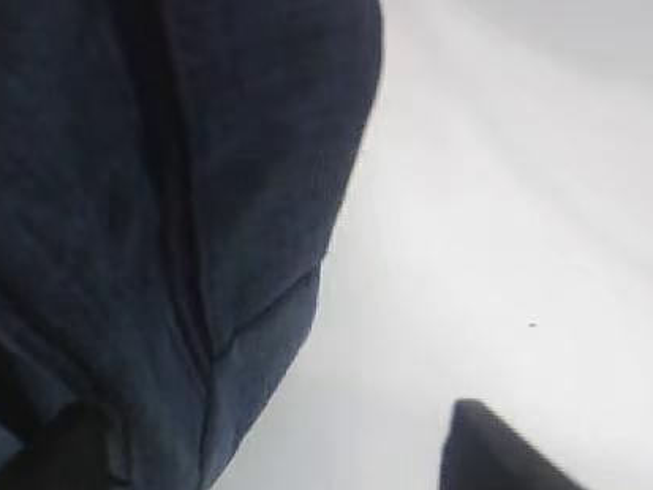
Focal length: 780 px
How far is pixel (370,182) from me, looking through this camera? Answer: 27.9 cm
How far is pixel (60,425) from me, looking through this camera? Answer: 10.2 cm
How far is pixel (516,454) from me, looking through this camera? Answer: 10.1 cm
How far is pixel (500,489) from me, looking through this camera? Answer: 9.5 cm
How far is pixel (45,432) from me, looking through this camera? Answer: 10.1 cm
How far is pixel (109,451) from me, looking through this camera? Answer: 11.6 cm
